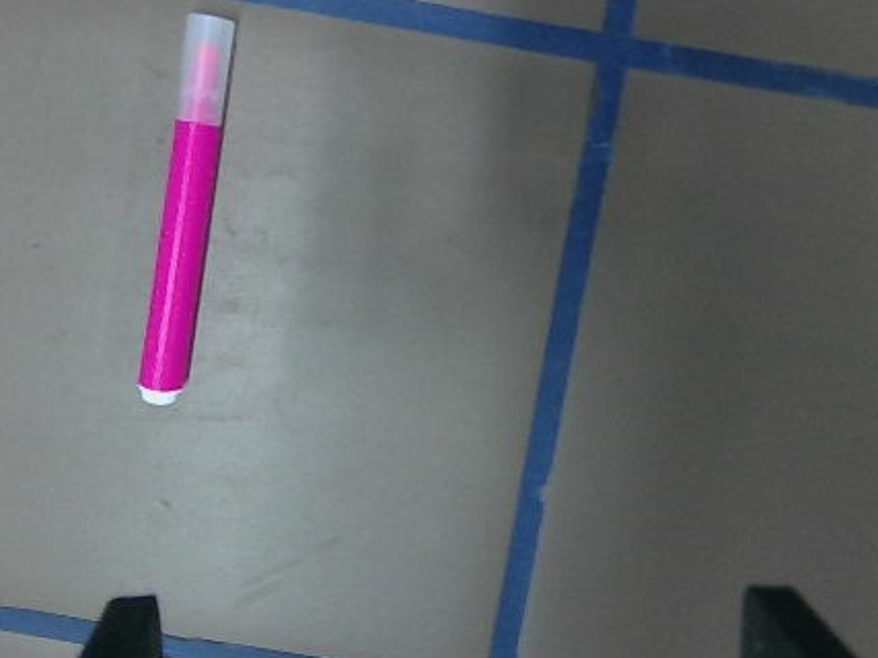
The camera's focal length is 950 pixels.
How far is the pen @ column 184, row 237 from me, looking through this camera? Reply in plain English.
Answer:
The photo places the pen @ column 184, row 237 at a depth of 32.7 cm.
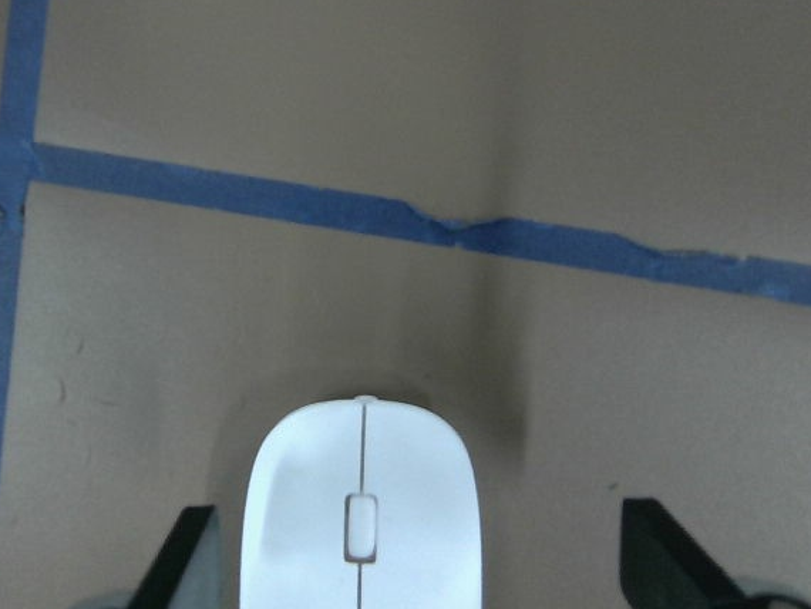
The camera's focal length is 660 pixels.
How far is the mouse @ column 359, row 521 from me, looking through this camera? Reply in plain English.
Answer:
The photo places the mouse @ column 359, row 521 at a depth of 15.4 cm.
